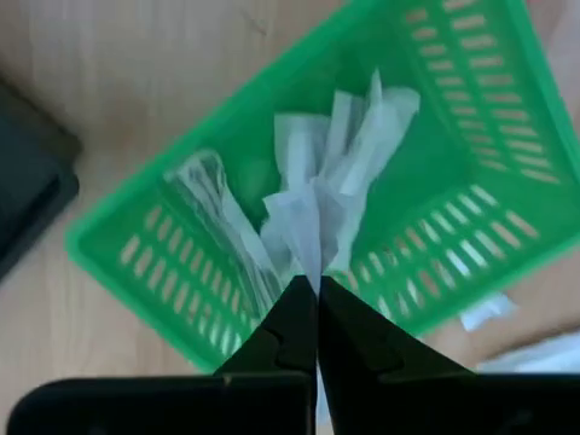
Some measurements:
Q: I'd like the distance from the camera to the spot at [496, 253].
A) 3.4 in
B) 5.8 in
A: B
Q: I'd like the distance from the camera to the spot at [566, 355].
A) 19.2 in
B) 9.0 in
A: B
Q: I'd like the distance from the camera to the spot at [21, 383].
A) 8.4 in
B) 4.4 in
A: A
